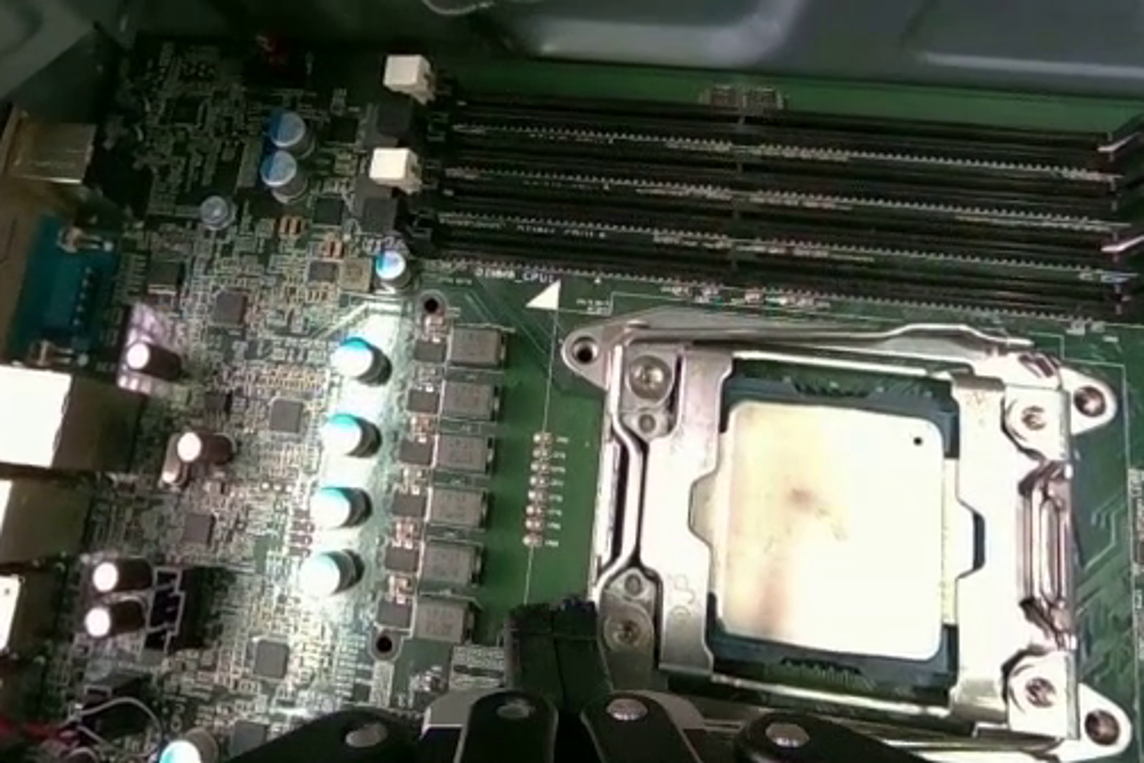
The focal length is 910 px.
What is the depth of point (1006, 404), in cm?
16.4
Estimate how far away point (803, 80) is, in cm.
18.9
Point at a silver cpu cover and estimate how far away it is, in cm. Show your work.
Location: (867, 529)
Edge pixels: (598, 529), (1072, 551)
Size in the image = √((1072 - 598)² + (551 - 529)²) = 475 px
Real size ≈ 8.3 cm
Distance = focal length × real size / size in the image = 910 × 8.3 / 475 = 15.9 cm
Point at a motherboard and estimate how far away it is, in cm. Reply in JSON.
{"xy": [361, 472], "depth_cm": 17.9}
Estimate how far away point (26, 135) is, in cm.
17.7
